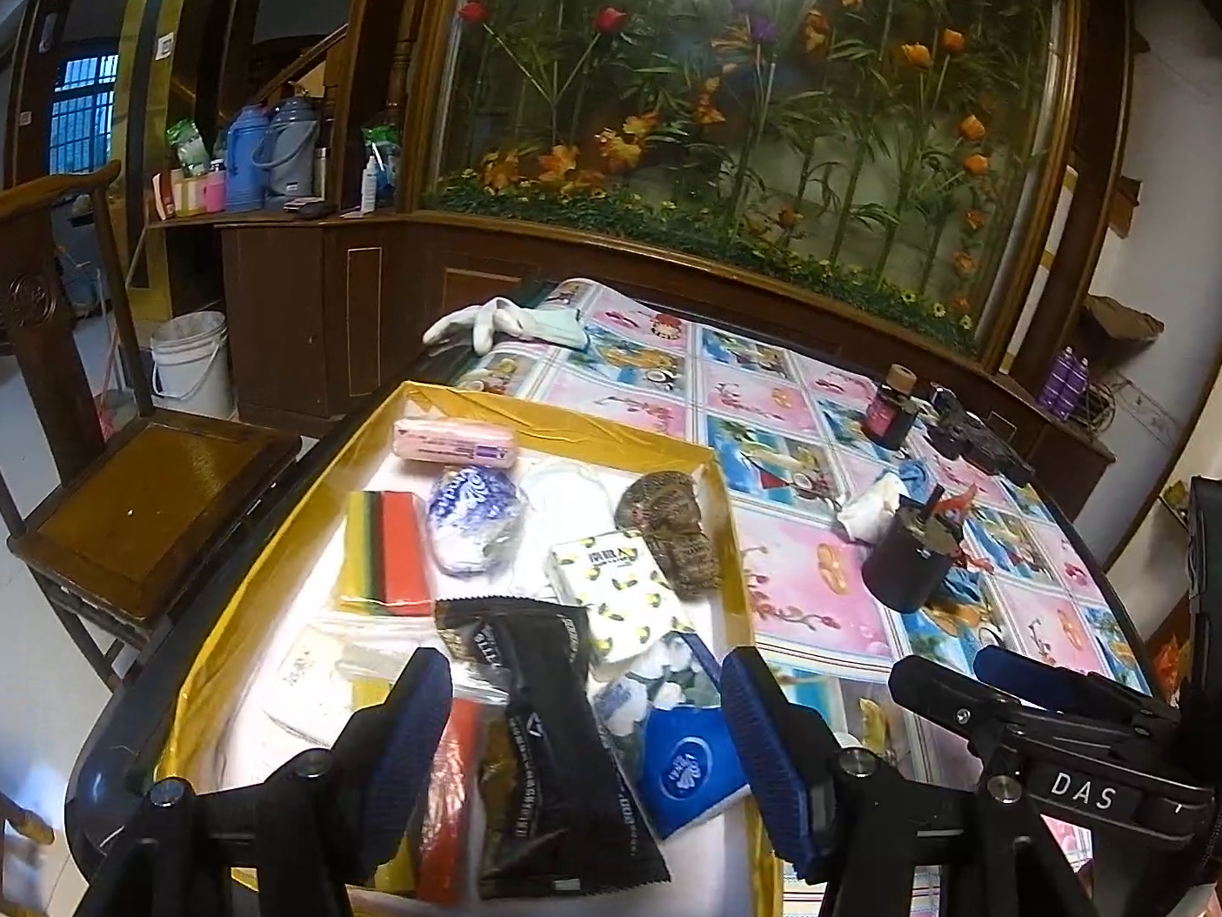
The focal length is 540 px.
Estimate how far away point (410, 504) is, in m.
0.289
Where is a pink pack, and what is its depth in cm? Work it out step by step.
Location: (456, 445)
Opposite edges: (393, 437), (519, 448)
Size in the image = √((519 - 393)² + (448 - 437)²) = 126 px
Real size ≈ 7.8 cm
Distance from the camera = focal length · real size / size in the image = 540 · 7.8 / 126 = 33.4 cm
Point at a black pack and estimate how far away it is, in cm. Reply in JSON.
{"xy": [559, 730], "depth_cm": 18.4}
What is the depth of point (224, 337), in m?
1.446
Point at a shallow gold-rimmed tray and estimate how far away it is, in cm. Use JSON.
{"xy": [307, 504], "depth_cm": 24.7}
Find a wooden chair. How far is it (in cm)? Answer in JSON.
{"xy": [133, 504], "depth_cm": 60.2}
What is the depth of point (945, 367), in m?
1.275
